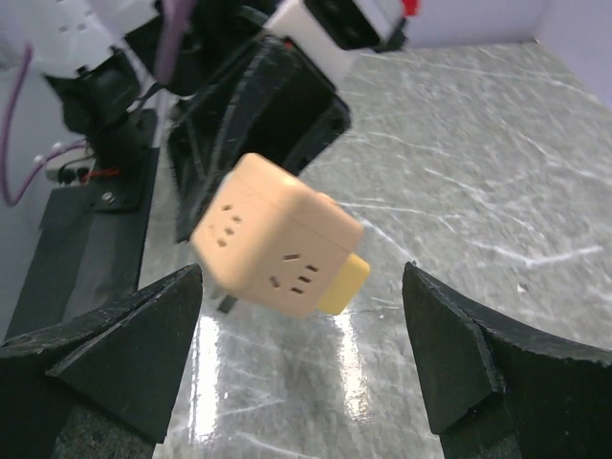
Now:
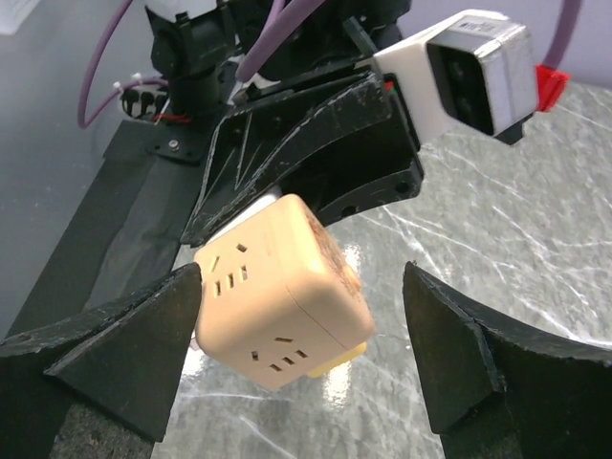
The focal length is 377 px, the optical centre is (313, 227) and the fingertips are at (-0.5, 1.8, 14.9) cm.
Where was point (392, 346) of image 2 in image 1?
[367, 320]
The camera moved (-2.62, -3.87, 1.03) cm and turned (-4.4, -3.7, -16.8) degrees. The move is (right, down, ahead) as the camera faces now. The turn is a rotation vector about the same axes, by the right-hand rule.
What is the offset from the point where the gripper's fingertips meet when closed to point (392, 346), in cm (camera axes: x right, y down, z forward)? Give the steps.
Same point in image 1: (367, 320)
Lens distortion: small
With the camera's turn undone = (367, 320) rotated by (4.4, 3.7, 16.8) degrees = (366, 306)
Shift in y = 306 - 346 = -40 px
Pixels from centre = 306 - 227 = 79 px
Depth = (focal length · move down - pixels from centre · move ahead) / shift = (377 · (-3.87) - 79 · 1.03) / (-40) = (-1458.99 - 81.37) / (-40) = -1540.36 / (-40) = 38.5 cm
Right of the camera = (x - centre x) · depth / focal length = (392 - 313) · 38.5 / 377 = 8.1 cm
Down from the camera = (y - centre y) · depth / focal length = (346 - 227) · 38.5 / 377 = 12.2 cm
Offset = (right, down, depth) - fingertips = (8.1, 12.2, 38.5) - (-0.5, 1.8, 14.9) = (8.6, 10.4, 23.6) cm
Between the fingers? no
